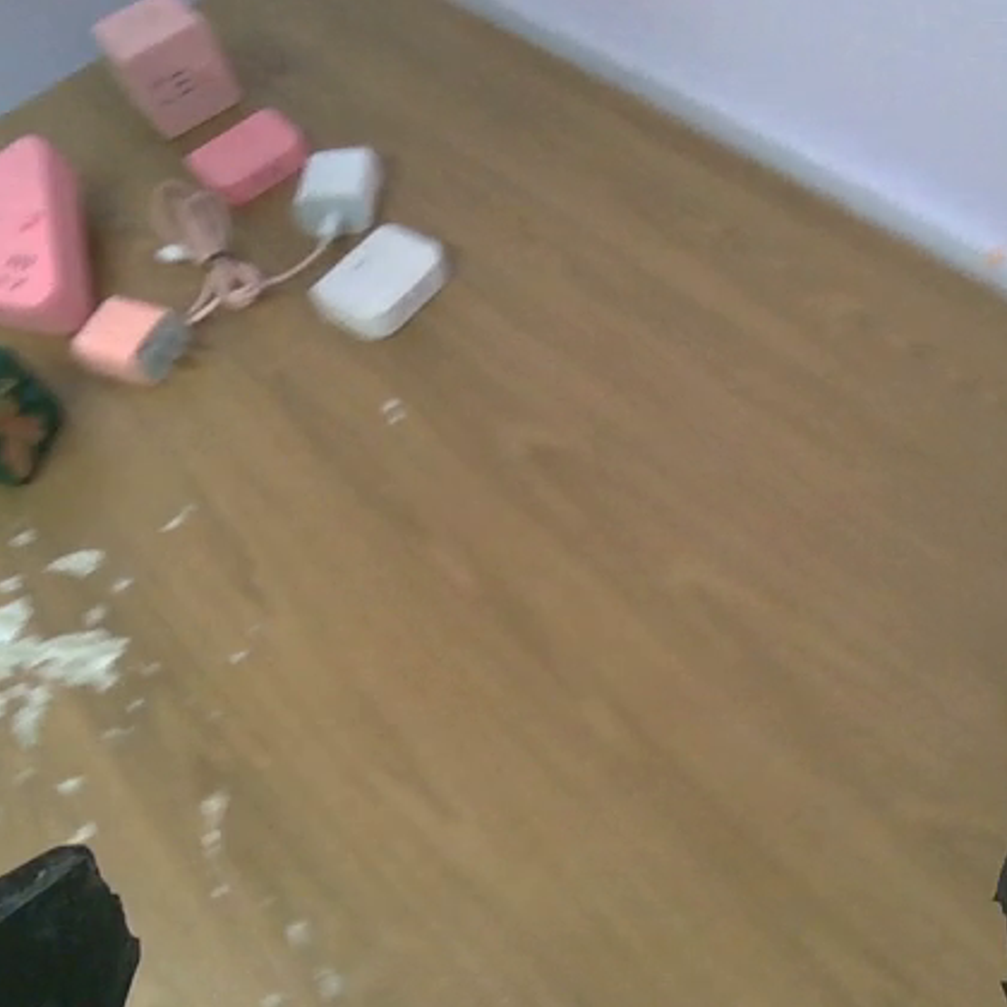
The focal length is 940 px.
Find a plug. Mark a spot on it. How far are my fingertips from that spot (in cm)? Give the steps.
Where the fingertips would meet: pixel (564, 896), depth: about 9.6 cm
Plug: pixel (341, 181), depth: about 54.7 cm
Forward = object depth - fingertip depth = 54.7 - 9.6 = 45.1 cm
Right of the fingertips: about -12.8 cm
Down from the fingertips: about -26.3 cm
Total distance = sqrt(forward^2 + right^2 + down^2) = sqrt(45.1^2 + (-12.8)^2 + (-26.3)^2) = 53.8 cm
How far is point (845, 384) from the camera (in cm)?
45.4
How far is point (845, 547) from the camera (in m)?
0.41
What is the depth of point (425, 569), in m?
0.44
